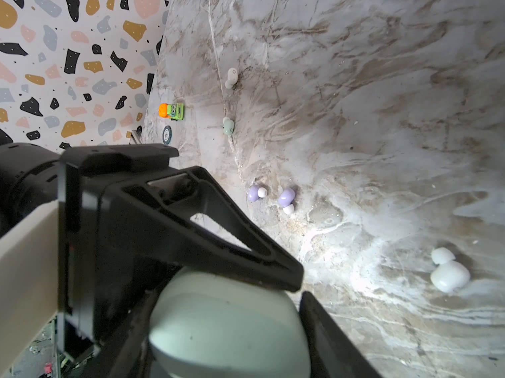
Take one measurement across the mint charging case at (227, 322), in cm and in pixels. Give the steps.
True size ≈ 5.4 cm
Edge pixels: (150, 322), (301, 322)
Size in pixels = 301 - 150 = 151 px
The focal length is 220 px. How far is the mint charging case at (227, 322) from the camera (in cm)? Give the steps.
Distance = focal length · true size / size in pixels = 220 · 5.4 / 151 = 7.9 cm
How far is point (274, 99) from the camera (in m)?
0.281
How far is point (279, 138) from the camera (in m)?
0.274
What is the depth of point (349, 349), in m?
0.064
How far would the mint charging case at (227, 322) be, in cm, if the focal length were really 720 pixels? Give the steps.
Distance = focal length · true size / size in pixels = 720 · 5.4 / 151 = 25.7 cm
